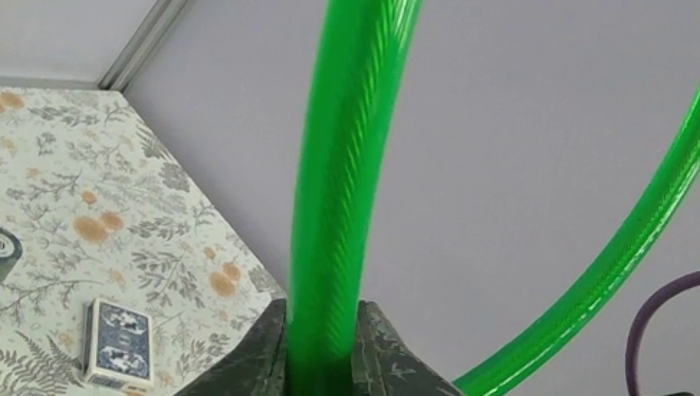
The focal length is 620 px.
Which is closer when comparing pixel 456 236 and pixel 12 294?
pixel 12 294

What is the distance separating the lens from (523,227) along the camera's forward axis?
2.564 feet

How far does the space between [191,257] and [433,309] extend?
1.084ft

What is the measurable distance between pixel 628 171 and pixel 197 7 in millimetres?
633

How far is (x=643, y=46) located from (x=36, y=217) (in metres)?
0.69

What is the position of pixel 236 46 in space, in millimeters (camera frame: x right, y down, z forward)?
(-165, -218, 905)

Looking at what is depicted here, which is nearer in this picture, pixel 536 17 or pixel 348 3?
pixel 348 3

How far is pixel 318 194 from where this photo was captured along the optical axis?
91 mm

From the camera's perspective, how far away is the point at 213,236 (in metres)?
0.87

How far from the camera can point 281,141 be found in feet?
2.94

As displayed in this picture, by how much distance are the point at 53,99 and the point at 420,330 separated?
58.8 centimetres

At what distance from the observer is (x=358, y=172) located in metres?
0.09

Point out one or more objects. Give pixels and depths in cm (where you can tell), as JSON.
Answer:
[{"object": "card deck", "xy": [118, 340], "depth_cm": 58.9}, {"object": "green cable", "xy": [327, 316]}]

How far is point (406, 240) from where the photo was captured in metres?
0.84

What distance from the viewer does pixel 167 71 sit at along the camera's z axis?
0.96 metres

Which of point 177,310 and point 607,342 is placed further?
point 607,342

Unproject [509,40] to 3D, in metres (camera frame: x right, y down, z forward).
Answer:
(0.193, -0.189, 0.763)

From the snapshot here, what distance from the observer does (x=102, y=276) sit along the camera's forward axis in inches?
26.02
